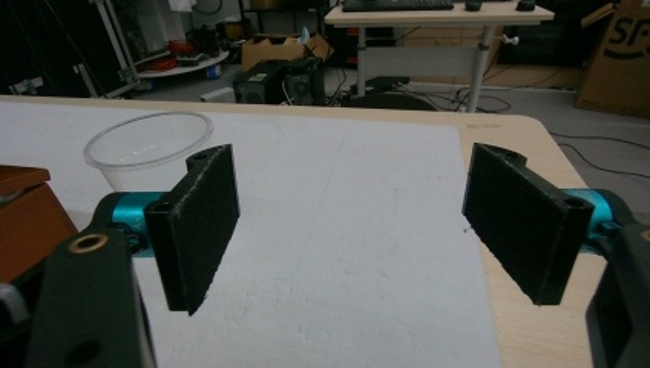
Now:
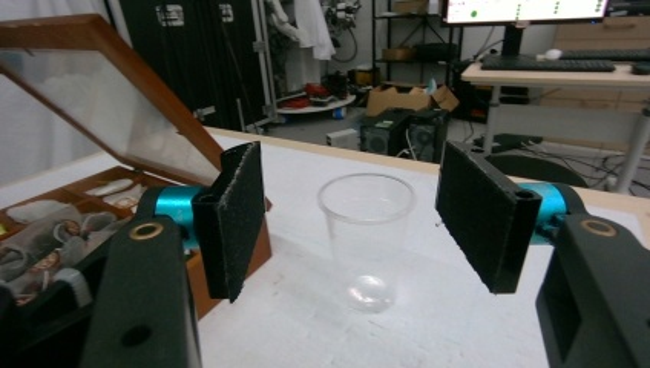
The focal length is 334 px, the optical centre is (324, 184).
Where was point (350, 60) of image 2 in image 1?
[216, 12]
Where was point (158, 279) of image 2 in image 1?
on the gripper
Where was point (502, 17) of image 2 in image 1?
out of view
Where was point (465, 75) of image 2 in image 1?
[328, 18]
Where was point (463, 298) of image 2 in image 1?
[301, 236]
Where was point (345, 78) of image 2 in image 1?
[214, 33]
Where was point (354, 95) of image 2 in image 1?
[227, 51]
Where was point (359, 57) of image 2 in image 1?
[225, 8]
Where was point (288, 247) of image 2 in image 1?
hidden
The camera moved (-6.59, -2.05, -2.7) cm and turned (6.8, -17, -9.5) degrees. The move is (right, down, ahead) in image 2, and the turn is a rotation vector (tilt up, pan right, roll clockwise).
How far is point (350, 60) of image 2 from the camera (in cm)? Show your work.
In image 1: (216, 12)
Lens distortion: small
Without the rotation = (216, 12) rotated by (-6.8, 17, 9.5) degrees = (345, 59)
Parallax in x = 345 - 350 = -5 px, too small to triangulate
Depth by eye ≈ 342.5 cm
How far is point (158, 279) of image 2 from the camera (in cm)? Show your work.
In image 1: it moves with the camera, so can't triangulate
Depth by eye ≈ 5.6 cm
